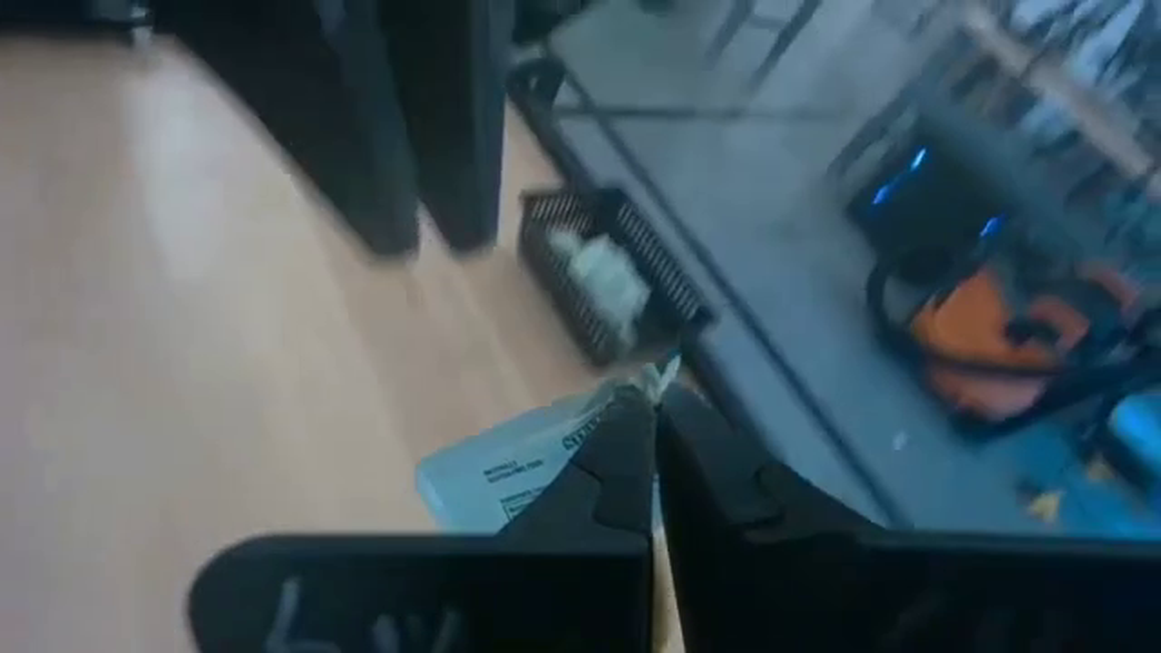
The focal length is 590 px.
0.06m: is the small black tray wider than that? Yes
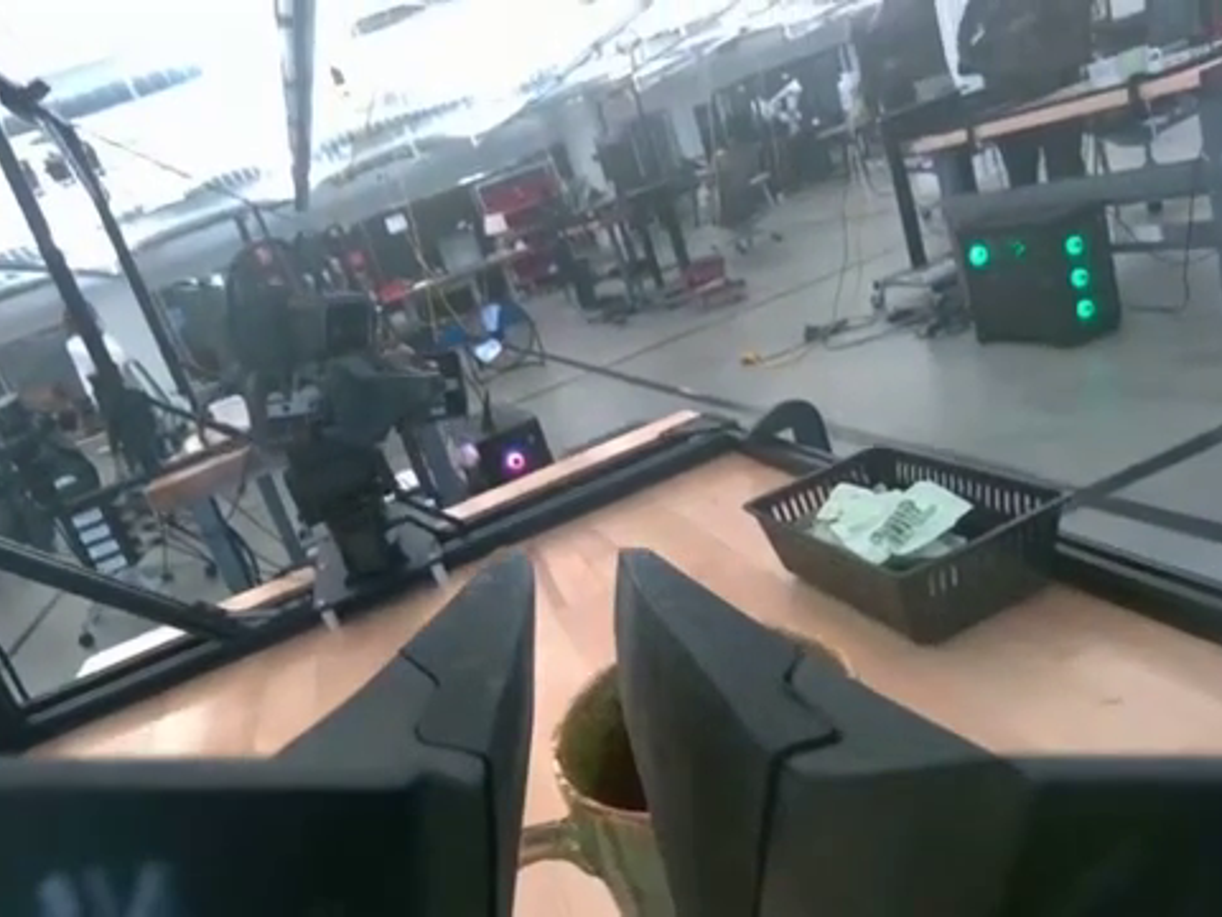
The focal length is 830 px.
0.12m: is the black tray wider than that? Yes
